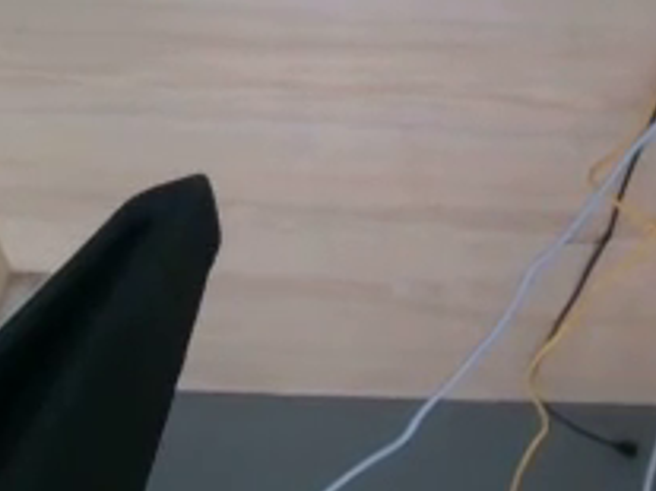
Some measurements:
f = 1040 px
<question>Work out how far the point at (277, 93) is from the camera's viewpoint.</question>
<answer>0.992 meters</answer>
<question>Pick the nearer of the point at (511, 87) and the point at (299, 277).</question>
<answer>the point at (511, 87)</answer>
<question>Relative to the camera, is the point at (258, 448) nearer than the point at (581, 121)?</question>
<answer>no</answer>
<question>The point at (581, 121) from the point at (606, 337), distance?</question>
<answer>0.301 meters</answer>
